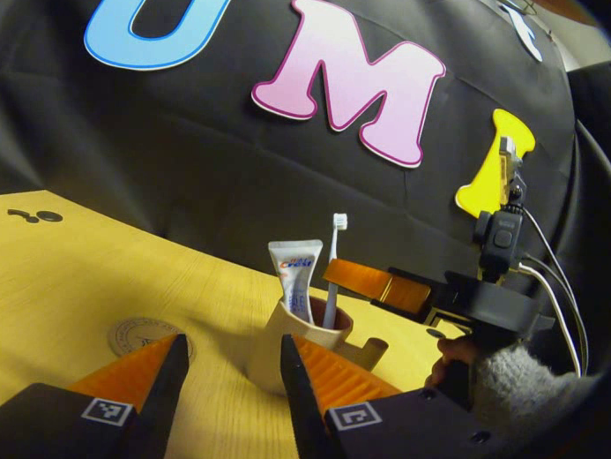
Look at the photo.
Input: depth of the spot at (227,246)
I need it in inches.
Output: Approx. 22.8 in
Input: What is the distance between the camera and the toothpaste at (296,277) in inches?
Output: Approx. 10.8 in
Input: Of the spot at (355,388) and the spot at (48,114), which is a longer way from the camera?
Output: The spot at (48,114)
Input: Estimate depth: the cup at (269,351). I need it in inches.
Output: Approx. 9.7 in
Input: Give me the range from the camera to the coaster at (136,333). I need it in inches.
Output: Approx. 9.4 in
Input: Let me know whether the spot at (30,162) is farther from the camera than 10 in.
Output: Yes
